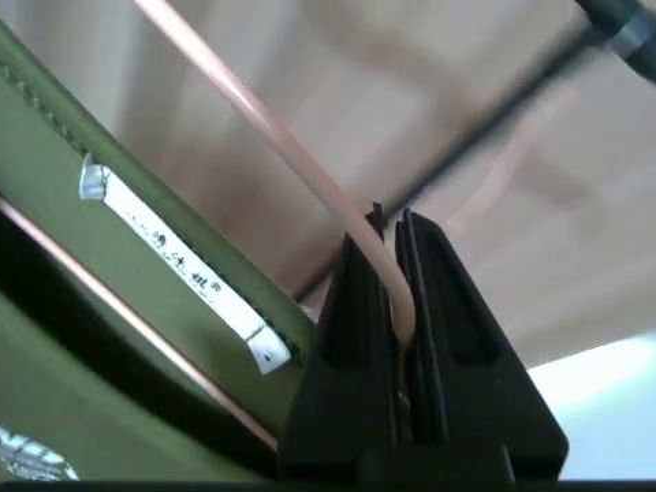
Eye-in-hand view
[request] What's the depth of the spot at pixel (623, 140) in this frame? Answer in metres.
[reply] Depth: 0.672 m.
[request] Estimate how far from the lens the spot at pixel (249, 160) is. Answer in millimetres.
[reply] It's 874 mm away.
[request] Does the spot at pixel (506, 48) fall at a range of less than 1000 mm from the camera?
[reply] Yes
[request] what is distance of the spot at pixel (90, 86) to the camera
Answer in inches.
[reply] I'd estimate 31.2 in.
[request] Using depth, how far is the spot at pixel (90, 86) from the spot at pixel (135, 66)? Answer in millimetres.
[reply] Around 116 mm, point to point.
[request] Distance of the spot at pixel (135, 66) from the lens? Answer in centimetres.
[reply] Roughly 73.4 cm.
